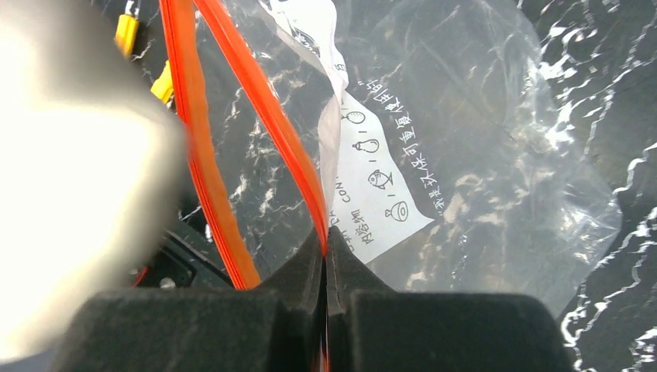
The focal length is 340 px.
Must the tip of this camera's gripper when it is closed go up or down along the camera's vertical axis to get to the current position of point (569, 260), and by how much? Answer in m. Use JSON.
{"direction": "down", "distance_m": 0.041}

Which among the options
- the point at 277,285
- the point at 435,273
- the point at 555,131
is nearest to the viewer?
the point at 277,285

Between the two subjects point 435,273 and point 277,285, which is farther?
point 435,273

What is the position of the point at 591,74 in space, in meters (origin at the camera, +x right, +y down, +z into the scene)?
(0.204, -0.090, 0.258)

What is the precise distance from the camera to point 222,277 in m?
0.40

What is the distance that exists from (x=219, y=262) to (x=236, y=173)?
11.4 cm

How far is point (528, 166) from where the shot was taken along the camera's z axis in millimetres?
280

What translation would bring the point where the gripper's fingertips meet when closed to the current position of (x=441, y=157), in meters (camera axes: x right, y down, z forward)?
(0.102, -0.047, 0.151)

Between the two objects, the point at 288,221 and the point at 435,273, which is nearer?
the point at 435,273

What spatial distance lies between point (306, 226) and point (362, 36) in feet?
0.63

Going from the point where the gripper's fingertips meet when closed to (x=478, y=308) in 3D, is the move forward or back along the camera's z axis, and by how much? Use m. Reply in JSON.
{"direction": "back", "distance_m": 0.116}

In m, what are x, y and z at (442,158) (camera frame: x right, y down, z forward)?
(0.101, -0.028, 0.300)

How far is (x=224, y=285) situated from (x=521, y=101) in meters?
0.36

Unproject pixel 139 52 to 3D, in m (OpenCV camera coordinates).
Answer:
(-0.218, -0.157, 0.381)

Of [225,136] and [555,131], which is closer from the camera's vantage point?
[555,131]

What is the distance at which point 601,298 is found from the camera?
0.911 ft

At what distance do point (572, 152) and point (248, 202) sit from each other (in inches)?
11.97

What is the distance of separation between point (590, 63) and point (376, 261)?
0.24 meters

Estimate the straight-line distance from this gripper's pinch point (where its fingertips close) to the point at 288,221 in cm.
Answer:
21.0

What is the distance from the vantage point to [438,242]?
0.31m

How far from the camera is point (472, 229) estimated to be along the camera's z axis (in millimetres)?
300

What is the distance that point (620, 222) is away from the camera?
26.6 centimetres

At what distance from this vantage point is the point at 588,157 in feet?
0.87

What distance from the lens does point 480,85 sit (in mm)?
282

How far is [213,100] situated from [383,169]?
0.20 metres

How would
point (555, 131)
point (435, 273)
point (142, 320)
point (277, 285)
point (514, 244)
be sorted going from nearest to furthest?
point (142, 320)
point (277, 285)
point (555, 131)
point (514, 244)
point (435, 273)

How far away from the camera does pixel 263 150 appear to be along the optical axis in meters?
0.35
